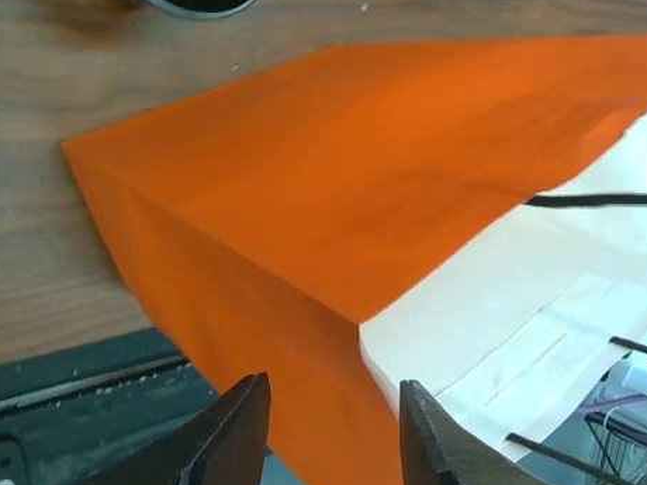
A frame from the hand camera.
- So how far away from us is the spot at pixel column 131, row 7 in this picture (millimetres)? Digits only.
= 336
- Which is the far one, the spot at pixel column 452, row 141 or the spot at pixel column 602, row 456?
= spot at pixel column 602, row 456
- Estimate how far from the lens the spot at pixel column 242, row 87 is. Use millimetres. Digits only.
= 361
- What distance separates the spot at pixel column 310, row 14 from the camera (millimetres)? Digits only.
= 401
